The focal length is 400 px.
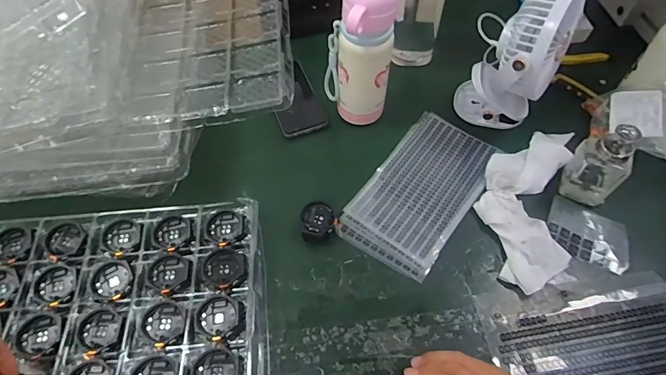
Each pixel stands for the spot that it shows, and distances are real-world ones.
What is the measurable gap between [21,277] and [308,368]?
370mm

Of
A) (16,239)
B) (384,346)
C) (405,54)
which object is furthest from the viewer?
(405,54)

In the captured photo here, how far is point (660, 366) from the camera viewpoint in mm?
438

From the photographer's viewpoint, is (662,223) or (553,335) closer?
(553,335)

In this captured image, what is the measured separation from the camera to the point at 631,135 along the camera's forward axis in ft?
1.532

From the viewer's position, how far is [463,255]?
518mm

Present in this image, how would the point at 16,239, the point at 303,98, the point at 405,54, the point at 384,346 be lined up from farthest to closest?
the point at 303,98 → the point at 405,54 → the point at 16,239 → the point at 384,346

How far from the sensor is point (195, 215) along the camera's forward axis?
20.88 inches

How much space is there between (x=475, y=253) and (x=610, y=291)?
0.159m

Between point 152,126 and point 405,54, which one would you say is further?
point 405,54

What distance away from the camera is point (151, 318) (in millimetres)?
462

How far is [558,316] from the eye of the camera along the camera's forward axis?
469mm

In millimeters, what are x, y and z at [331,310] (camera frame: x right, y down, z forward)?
(-2, 149, 484)

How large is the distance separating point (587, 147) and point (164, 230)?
568mm

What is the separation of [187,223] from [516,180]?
451 mm

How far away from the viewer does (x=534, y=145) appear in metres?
0.595

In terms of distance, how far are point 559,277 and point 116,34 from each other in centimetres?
62.6

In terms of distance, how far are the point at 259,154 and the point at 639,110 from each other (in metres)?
0.551

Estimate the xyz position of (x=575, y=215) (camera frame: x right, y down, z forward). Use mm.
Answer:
(324, 37, 534)

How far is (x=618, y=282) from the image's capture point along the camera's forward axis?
48.8 centimetres

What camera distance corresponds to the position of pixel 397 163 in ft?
1.945

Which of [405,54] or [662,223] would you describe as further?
[405,54]

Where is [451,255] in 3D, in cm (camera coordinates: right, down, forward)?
(15.2, 8.8, 51.6)
